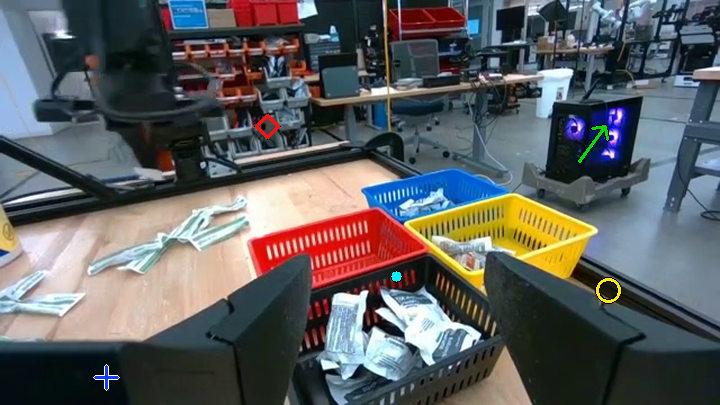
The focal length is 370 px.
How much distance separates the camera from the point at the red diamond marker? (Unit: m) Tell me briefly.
Roughly 2.36 metres from the viewpoint.
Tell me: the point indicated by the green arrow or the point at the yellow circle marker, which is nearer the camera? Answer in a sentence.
That's the point at the yellow circle marker.
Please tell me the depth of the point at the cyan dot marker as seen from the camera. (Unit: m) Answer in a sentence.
It's about 0.32 metres away.
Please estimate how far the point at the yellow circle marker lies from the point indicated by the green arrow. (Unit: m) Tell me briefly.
Estimated: 2.33 metres.
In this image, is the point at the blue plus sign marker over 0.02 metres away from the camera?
yes
